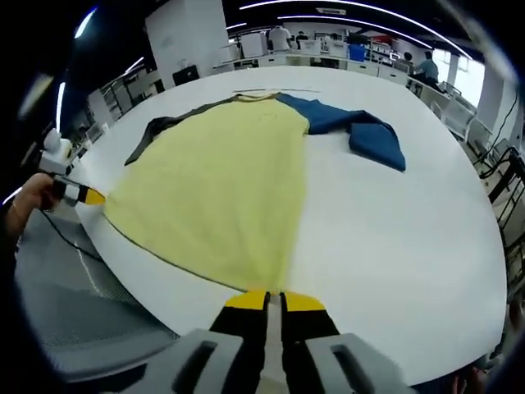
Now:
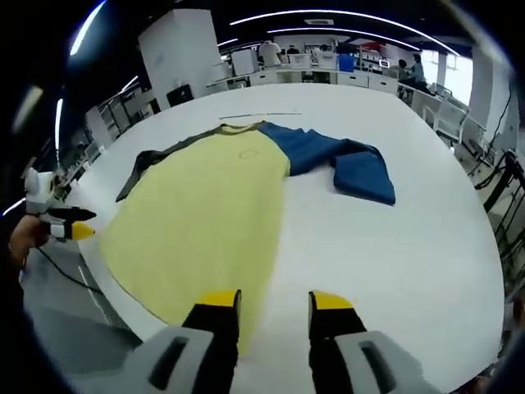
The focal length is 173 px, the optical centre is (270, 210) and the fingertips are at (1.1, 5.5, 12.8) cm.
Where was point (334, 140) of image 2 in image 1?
[348, 112]
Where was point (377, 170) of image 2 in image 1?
[390, 140]
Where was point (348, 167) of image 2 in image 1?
[363, 133]
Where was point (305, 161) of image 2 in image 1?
[324, 124]
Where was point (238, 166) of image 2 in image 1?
[257, 127]
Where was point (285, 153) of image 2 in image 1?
[304, 116]
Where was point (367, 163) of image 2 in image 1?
[380, 133]
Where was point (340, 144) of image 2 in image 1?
[356, 114]
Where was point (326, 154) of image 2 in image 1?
[343, 120]
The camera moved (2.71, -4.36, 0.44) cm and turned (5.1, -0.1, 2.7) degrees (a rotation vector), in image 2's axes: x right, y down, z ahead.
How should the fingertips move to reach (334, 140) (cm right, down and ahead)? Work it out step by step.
Match in image 1: (348, 112)
Lens distortion: too large to triangulate
Depth ≈ 25.9 cm
Right of the camera ≈ 10.6 cm
Down from the camera ≈ -11.8 cm
From the fingertips = (right, down, depth) - fingertips = (10.6, -11.8, 25.9) - (1.1, 5.5, 12.8) = (9.5, -17.3, 13.1) cm
Would closing now pinch that exact spot? no
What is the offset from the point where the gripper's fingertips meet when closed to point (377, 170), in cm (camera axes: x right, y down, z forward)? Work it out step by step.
Match in image 1: (390, 140)
Lens distortion: too large to triangulate
Depth ≈ 22.6 cm
Right of the camera ≈ 16.5 cm
Down from the camera ≈ -6.3 cm
From the fingertips = (right, down, depth) - fingertips = (16.5, -6.3, 22.6) - (1.1, 5.5, 12.8) = (15.4, -11.8, 9.8) cm
Would closing now pinch that exact spot? no
